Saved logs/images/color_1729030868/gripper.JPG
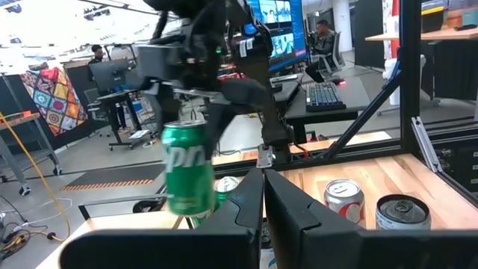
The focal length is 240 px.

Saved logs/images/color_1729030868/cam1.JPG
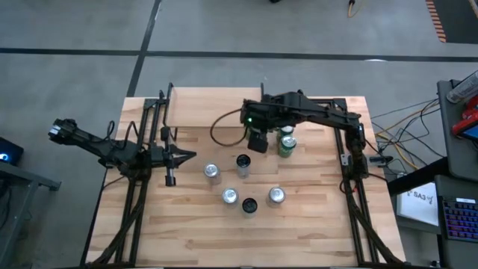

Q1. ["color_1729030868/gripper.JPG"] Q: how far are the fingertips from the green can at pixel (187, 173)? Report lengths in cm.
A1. 21.3 cm

